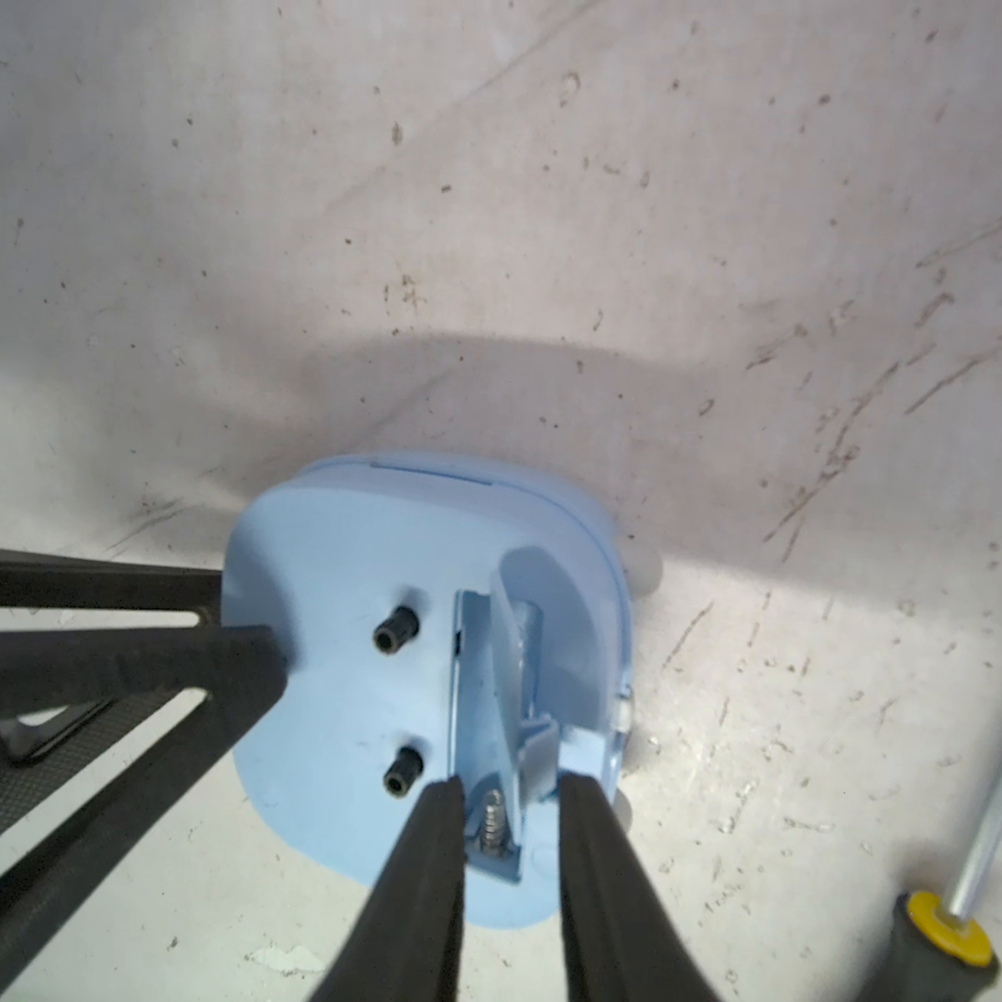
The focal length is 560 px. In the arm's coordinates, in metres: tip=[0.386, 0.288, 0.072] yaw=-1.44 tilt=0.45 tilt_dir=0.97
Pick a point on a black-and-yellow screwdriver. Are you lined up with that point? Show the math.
Black-and-yellow screwdriver: pixel (940, 965)
Where the gripper would land: (513, 797)
Error right in the picture ≈ 0.078 m
Error up in the picture ≈ -0.042 m
Picture right, in the arm's axes = (cos(yaw), sin(yaw)) = (cos(-1.44), sin(-1.44)) = (0.130, -0.991)
Picture up, in the arm's axes = (-sin(yaw), cos(yaw)) = (0.991, 0.130)
Move = error right · picture right + error up · picture up = 0.078 · (0.130, -0.991) + (-0.042) · (0.991, 0.130) = (-0.031, -0.083) m
Target = tip + move = (0.386, 0.288) + (-0.031, -0.083) = (0.355, 0.205) m
Distance to move = √((-0.031)² + (-0.083)²) = 0.089 m
Lined up (within 0.02 m)? 0.089 ≥ 0.02, so no
